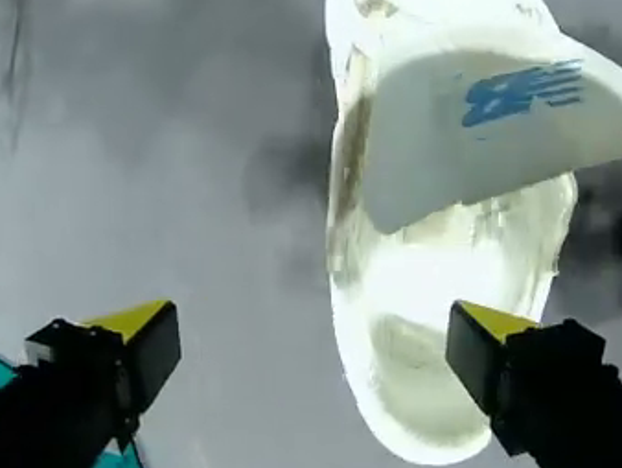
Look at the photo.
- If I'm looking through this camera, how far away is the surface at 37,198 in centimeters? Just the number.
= 27
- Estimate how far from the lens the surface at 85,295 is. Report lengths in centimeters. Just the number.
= 28
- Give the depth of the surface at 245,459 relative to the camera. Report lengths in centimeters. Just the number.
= 29
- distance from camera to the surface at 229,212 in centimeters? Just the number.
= 23
